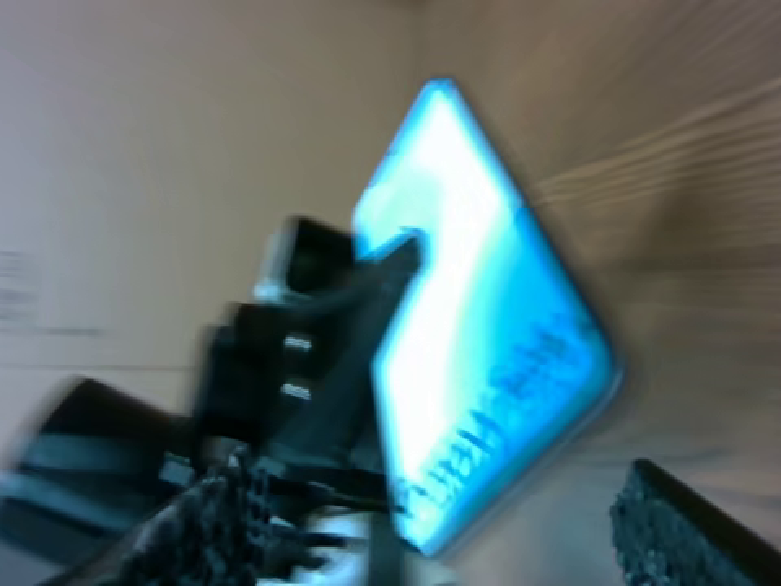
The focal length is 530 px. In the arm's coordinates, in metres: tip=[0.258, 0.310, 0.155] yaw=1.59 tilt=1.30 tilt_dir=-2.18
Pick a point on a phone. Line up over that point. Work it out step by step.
Phone: pixel (497, 365)
Spot straight below the gripper: right of the picture
Offset right in the picture ≈ -0.021 m
Offset up in the picture ≈ 0.022 m
Picture right, in the arm's axes = (cos(yaw), sin(yaw)) = (cos(1.59), sin(1.59)) = (-0.019, 1.000)
Picture up, in the arm's axes = (-sin(yaw), cos(yaw)) = (-1.000, -0.019)
Move = offset right × picture right + offset up × picture up = -0.021 × (-0.019, 1.000) + 0.022 × (-1.000, -0.019) = (-0.022, -0.021) m
New position = tip + move = (0.258, 0.310) + (-0.022, -0.021) = (0.236, 0.289) m
Distance to move = √((-0.022)² + (-0.021)²) = 0.030 m
Lined up already (within 0.02 m)? 0.030 ≥ 0.02, so no
